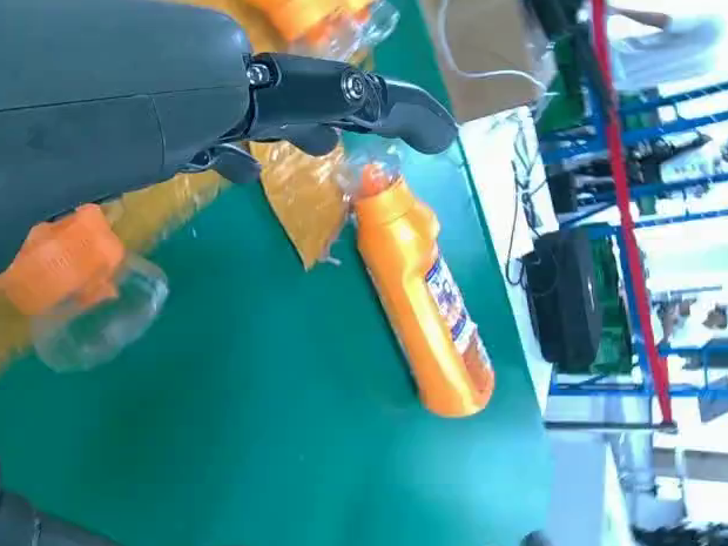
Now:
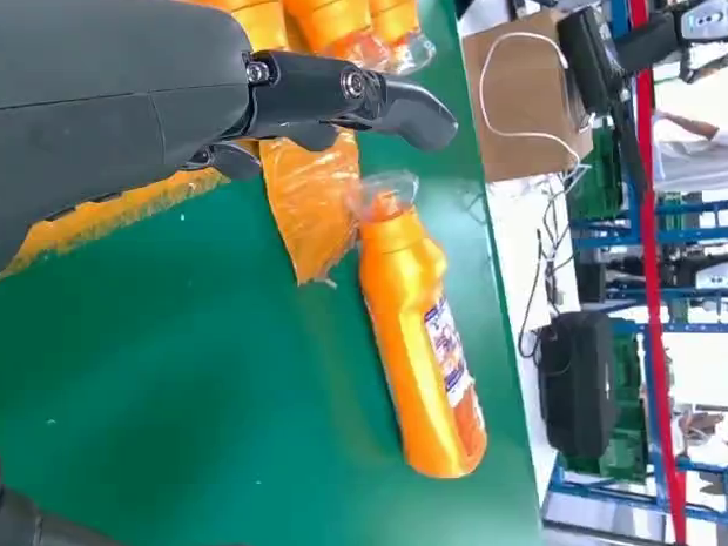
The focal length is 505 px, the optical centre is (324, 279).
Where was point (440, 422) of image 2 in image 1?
[452, 369]
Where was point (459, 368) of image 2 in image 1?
[462, 317]
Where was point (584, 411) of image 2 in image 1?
[573, 324]
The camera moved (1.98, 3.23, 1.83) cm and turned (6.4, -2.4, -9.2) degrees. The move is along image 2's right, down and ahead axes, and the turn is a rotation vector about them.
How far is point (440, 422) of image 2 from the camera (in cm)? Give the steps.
In image 1: (452, 369)
Lens distortion: small
Without the rotation = (452, 369) rotated by (-6.4, 2.4, 9.2) degrees = (457, 452)
Shift in y = 452 − 422 = 30 px
Pixels from centre = 452 − 279 = 173 px
Depth = (focal length × move down − pixels from centre × move ahead) / shift = (505 × 3.23 − 173 × 1.83) / 30 = (1631.15 − 316.59) / 30 = 1314.56 / 30 = 43.8 cm
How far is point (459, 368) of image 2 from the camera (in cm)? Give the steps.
In image 1: (462, 317)
Lens distortion: small
Without the rotation = (462, 317) rotated by (-6.4, 2.4, 9.2) degrees = (475, 399)
Shift in y = 399 − 368 = 31 px
Pixels from centre = 399 − 279 = 120 px
Depth = (focal length × move down − pixels from centre × move ahead) / shift = (505 × 3.23 − 120 × 1.83) / 31 = (1631.15 − 219.6) / 31 = 1411.55 / 31 = 45.5 cm
